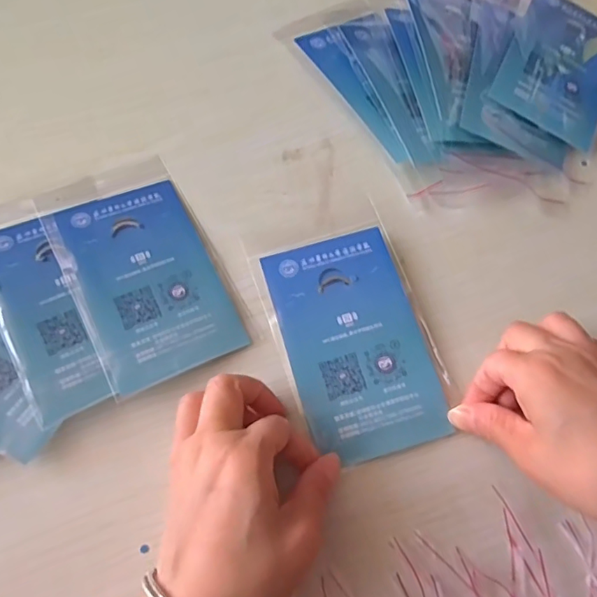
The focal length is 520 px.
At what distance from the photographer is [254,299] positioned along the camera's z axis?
330 millimetres

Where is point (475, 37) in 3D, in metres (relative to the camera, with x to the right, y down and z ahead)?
(0.131, -0.193, 0.387)

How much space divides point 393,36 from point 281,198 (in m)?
0.156

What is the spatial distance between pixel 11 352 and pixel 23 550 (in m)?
0.109

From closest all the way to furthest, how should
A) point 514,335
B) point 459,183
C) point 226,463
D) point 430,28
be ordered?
point 226,463 < point 514,335 < point 459,183 < point 430,28

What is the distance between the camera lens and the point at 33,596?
0.272 meters

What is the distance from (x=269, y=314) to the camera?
322 millimetres

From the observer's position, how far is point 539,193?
35.3cm

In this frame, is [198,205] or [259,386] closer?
[259,386]

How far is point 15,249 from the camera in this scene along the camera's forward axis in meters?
0.333

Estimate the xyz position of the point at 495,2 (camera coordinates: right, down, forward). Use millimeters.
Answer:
(154, -232, 410)

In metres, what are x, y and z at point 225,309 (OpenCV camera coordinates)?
(-0.046, 0.007, 0.328)

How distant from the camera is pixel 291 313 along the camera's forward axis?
321 mm

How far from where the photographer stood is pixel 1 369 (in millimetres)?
303

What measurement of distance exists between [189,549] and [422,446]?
13.9cm

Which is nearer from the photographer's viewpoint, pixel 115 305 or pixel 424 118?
pixel 115 305

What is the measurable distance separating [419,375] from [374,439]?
0.046 metres

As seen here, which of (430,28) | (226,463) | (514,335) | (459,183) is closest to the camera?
(226,463)

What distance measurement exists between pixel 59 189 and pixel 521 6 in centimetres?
37.3

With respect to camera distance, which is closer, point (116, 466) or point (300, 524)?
point (300, 524)

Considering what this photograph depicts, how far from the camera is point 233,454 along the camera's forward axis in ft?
0.787

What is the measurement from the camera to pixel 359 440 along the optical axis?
11.63 inches

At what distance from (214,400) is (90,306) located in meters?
0.107
